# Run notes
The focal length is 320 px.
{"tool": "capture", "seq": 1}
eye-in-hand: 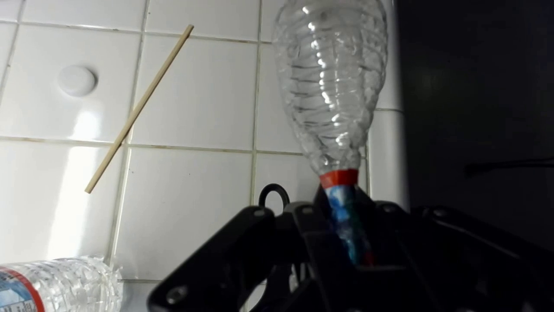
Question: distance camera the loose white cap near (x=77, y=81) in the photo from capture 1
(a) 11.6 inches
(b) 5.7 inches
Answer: (a) 11.6 inches

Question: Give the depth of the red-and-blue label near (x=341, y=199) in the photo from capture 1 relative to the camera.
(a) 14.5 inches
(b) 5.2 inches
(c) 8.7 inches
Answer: (b) 5.2 inches

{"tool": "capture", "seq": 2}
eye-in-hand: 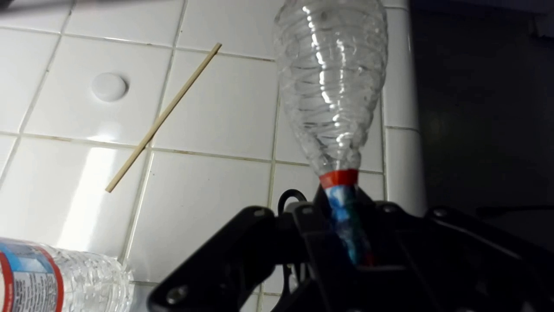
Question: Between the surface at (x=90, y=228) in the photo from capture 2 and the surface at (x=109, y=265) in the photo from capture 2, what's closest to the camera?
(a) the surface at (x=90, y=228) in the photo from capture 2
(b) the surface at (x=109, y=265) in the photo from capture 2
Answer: (b) the surface at (x=109, y=265) in the photo from capture 2

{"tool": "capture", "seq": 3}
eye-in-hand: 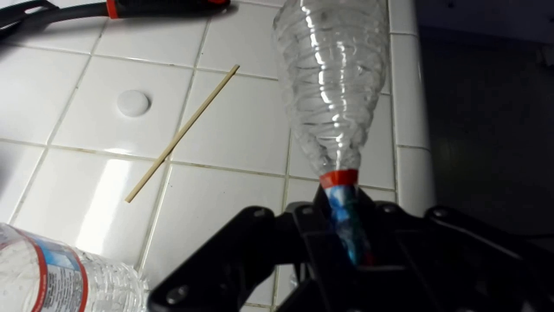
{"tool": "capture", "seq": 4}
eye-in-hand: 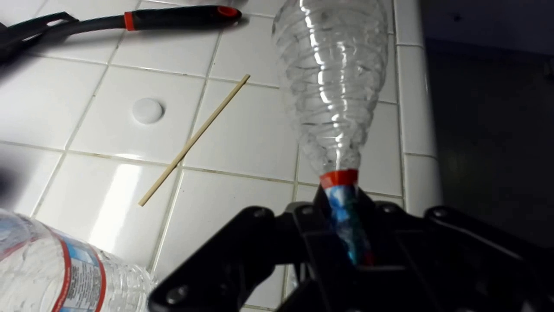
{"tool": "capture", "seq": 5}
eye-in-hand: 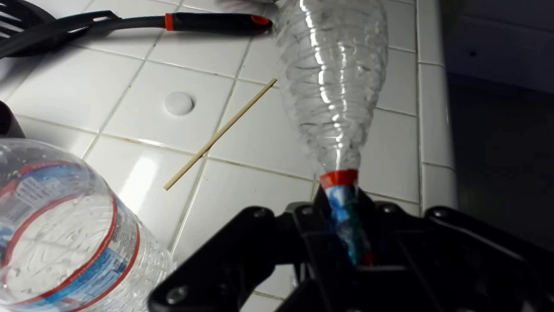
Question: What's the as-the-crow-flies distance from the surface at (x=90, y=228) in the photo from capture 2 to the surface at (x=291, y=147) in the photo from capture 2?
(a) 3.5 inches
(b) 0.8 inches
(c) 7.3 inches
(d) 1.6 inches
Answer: (c) 7.3 inches

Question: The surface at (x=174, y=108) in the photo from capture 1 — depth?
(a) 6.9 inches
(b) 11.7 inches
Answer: (b) 11.7 inches

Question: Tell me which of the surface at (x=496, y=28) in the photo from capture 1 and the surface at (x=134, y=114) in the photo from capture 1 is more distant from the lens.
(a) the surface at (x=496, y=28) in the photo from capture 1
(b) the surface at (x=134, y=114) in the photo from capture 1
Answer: (a) the surface at (x=496, y=28) in the photo from capture 1

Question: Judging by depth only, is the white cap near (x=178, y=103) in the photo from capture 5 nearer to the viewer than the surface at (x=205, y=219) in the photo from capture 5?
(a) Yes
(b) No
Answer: (b) No

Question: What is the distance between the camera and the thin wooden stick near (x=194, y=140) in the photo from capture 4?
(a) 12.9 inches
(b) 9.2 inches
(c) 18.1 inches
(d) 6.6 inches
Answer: (a) 12.9 inches

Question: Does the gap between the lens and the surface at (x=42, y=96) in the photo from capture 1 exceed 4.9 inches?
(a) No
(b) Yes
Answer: (b) Yes

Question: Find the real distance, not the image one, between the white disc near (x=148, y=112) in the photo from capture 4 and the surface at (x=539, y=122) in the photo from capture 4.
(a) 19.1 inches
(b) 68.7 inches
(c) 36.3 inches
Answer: (b) 68.7 inches

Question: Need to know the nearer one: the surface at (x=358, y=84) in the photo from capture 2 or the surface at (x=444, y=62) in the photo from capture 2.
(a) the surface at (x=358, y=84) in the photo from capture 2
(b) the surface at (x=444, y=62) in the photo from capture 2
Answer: (a) the surface at (x=358, y=84) in the photo from capture 2

